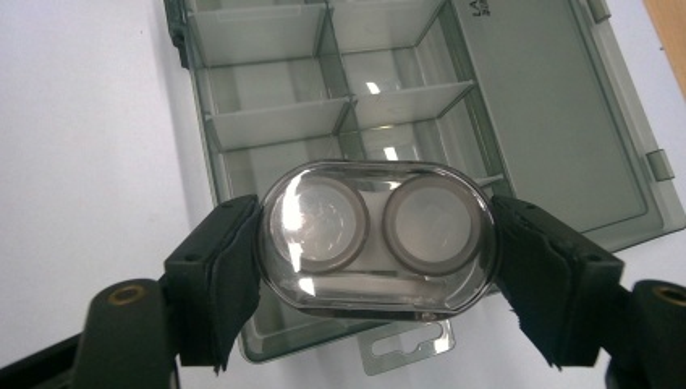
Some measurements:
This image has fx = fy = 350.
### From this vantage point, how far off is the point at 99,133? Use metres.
0.17 metres.

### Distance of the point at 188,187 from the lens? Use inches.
7 inches.

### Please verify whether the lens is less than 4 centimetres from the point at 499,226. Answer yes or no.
No.

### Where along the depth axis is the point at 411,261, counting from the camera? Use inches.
3 inches.

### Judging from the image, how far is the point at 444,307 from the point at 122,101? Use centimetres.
18 centimetres.

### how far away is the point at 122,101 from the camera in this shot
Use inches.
7 inches.

